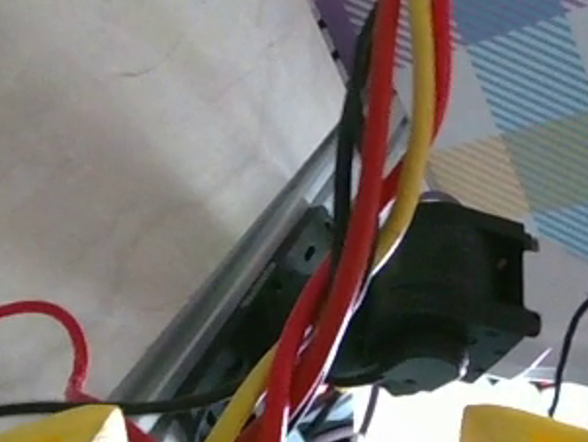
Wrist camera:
What is the distance between the camera and the spot at (391, 362)? -> 375 mm
Estimate how far from the lens the spot at (43, 116) is. -> 347 mm
camera distance: the spot at (114, 173) less than the spot at (460, 169)? (yes/no) -> Yes
Quick one: how much further out is the spot at (254, 259) than the spot at (120, 266)? -> 91 mm
distance from camera to the spot at (501, 345)? -> 368 mm
Estimate the true distance between the spot at (501, 345) and the spot at (120, 266). -> 185 mm
